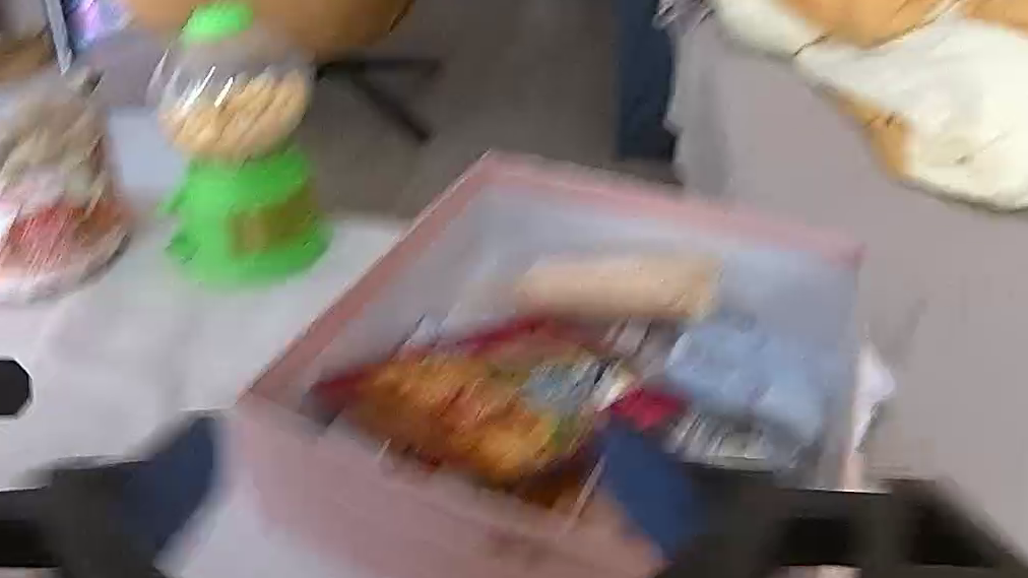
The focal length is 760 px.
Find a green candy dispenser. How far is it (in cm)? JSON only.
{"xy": [233, 92], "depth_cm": 37.8}
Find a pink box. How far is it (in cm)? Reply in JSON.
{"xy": [526, 570], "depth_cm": 20.5}
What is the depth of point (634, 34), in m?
1.50
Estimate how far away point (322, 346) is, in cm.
29.3
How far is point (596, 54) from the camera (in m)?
2.21
